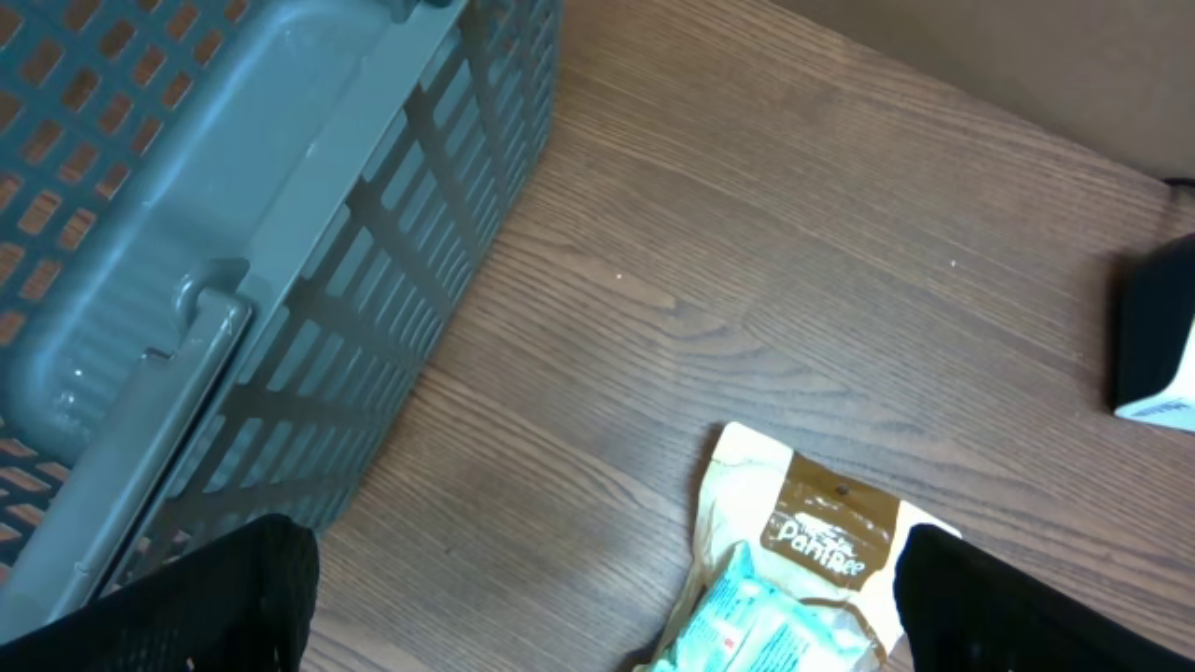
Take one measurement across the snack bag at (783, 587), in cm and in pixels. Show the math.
Physical size ≈ 12.9 cm
Endpoints: (692, 545), (897, 641)
Size in the image = sqrt((897 - 692)^2 + (641 - 545)^2) = 226 px
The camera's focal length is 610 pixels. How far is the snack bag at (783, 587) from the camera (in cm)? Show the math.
Depth = focal length * physical size / size in the image = 610 * 12.9 / 226 = 34.8 cm
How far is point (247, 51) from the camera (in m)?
0.427
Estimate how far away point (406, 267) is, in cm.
25.6
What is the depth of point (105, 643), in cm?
6.0
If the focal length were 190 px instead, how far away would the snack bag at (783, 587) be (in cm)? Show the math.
Depth = focal length * physical size / size in the image = 190 * 12.9 / 226 = 10.8 cm
